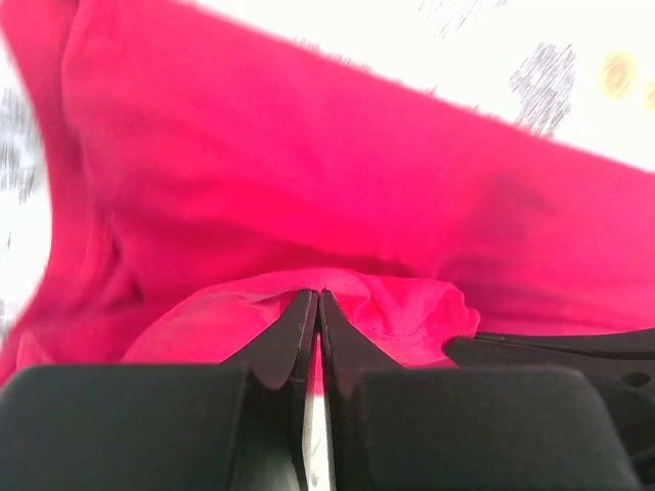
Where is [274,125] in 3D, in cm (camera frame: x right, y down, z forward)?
(-2.4, -6.6, 21.4)

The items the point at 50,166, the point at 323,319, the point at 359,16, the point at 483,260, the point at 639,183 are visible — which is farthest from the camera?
the point at 639,183

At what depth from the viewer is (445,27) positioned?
231 mm

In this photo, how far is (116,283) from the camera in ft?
0.679

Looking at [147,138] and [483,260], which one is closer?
[147,138]

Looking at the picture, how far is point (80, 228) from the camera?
0.650ft

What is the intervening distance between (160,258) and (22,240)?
0.222ft

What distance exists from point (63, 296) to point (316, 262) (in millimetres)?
135

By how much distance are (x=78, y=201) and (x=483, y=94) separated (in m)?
0.238

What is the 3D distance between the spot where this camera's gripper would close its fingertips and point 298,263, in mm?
89

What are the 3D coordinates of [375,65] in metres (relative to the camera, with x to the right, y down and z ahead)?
(0.031, -0.103, 0.225)

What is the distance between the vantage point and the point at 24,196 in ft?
0.640

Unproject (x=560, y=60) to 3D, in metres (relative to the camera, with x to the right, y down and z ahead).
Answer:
(0.157, -0.122, 0.258)

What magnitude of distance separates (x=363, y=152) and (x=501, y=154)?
0.316 ft

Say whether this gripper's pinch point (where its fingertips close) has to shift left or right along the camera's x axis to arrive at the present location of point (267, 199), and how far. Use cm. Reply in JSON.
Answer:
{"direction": "left", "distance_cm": 2.7}

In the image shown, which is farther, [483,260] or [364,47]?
[483,260]

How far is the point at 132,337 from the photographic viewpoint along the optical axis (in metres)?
0.208

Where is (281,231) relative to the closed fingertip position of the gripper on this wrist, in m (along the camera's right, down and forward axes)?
(-0.020, -0.028, 0.079)

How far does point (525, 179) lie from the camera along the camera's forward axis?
26.9cm

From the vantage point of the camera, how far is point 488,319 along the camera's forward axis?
294mm

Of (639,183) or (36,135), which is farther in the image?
(639,183)

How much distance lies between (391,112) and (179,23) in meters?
0.120

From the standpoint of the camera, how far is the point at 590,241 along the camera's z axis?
30.1 cm

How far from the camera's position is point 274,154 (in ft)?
0.711

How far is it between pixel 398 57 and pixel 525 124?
0.101m

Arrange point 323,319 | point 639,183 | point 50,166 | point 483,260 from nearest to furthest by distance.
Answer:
point 323,319, point 50,166, point 483,260, point 639,183

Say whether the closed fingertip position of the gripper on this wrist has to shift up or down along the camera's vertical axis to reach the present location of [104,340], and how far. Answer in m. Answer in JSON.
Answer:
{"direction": "down", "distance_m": 0.029}
